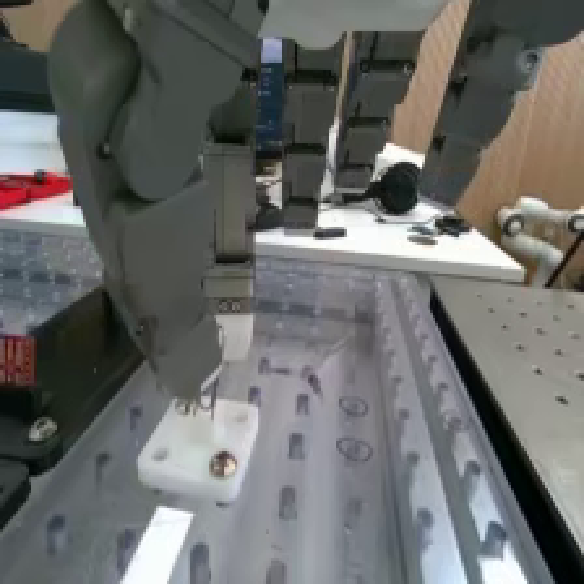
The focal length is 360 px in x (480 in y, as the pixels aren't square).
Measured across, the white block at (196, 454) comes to 4 cm.
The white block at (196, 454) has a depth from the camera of 14 cm.
